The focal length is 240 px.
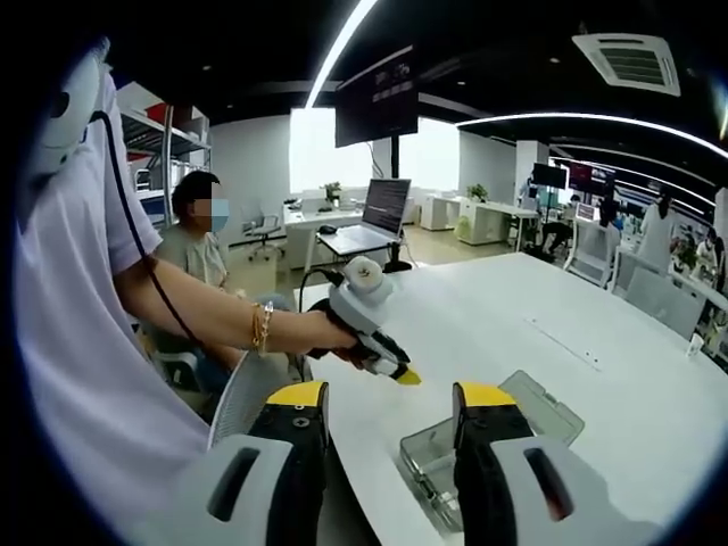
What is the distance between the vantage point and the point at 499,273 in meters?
0.931

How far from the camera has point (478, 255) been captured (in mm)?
3566

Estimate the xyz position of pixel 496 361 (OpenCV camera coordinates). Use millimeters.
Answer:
(252, 185, 464)

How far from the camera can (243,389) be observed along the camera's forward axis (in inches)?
9.21

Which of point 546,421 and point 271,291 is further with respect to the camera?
point 271,291

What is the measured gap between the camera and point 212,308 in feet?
0.725

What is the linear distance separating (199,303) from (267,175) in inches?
186.91

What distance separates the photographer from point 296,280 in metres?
2.778

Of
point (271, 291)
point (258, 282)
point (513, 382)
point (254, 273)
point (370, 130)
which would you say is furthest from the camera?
point (254, 273)

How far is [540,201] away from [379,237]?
3.855 metres

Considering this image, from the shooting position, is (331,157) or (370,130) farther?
(331,157)

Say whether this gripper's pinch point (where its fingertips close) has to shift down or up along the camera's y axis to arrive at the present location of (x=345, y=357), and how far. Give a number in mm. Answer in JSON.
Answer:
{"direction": "down", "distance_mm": 56}

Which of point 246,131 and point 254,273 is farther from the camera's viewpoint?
point 246,131

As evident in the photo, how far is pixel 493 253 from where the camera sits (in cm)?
371.7

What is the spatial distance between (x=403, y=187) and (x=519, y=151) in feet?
21.029

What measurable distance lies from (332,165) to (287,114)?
59.31 inches

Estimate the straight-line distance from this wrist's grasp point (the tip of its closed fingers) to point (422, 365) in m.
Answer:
0.371

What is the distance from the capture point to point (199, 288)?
0.221 meters

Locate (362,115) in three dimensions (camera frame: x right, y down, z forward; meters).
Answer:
(-0.085, -0.695, 0.860)

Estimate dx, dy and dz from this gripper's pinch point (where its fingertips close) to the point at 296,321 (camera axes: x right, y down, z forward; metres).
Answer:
(-0.111, -0.004, 0.136)

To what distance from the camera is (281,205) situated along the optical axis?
429.3 cm

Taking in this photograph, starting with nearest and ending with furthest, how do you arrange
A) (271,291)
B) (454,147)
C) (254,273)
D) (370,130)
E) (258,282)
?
(370,130)
(271,291)
(258,282)
(254,273)
(454,147)

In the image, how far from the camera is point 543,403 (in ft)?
0.892

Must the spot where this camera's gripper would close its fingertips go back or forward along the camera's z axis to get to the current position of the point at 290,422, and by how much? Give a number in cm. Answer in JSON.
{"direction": "back", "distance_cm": 5.7}

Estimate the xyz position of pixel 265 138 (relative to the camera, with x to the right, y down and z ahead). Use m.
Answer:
(-2.283, -2.728, 3.727)

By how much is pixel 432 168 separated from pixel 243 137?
13.658 ft

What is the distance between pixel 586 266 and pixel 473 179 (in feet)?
14.954
